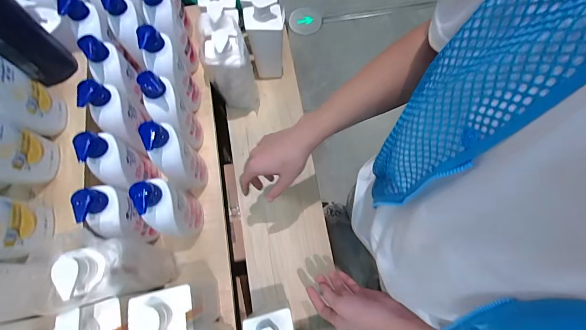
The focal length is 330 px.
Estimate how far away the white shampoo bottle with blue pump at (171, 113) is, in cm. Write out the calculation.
Edges: (140, 73), (198, 149)
Actual span ≈ 17.7 cm
Span in the image = √((198 − 140)² + (149 − 73)²) = 96 px
Distance = focal length × actual span ÷ span in the image = 330 × 17.7 ÷ 96 = 60.8 cm
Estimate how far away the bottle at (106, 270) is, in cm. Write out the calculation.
Edges: (50, 277), (174, 258)
Actual span ≈ 20.1 cm
Span in the image = √((174 − 50)² + (277 − 258)²) = 125 px
Distance = focal length × actual span ÷ span in the image = 330 × 20.1 ÷ 125 = 53.1 cm
